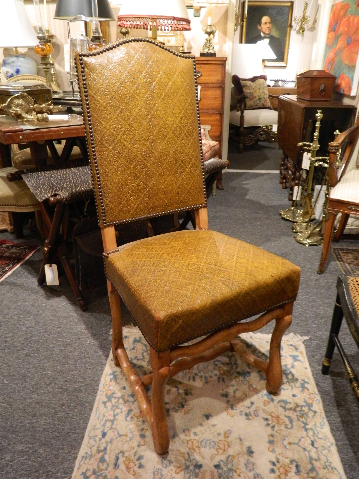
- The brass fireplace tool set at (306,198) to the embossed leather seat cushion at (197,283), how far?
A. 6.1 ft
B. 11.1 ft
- A.
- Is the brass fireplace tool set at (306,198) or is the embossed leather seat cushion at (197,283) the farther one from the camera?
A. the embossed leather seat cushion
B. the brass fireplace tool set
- B.
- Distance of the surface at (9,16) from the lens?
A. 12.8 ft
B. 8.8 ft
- B.
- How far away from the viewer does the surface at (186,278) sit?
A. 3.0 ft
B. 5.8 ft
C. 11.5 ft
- B.
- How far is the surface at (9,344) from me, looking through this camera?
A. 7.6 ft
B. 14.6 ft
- A.
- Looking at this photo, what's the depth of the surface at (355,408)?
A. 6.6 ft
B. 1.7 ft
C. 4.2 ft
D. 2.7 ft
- A.
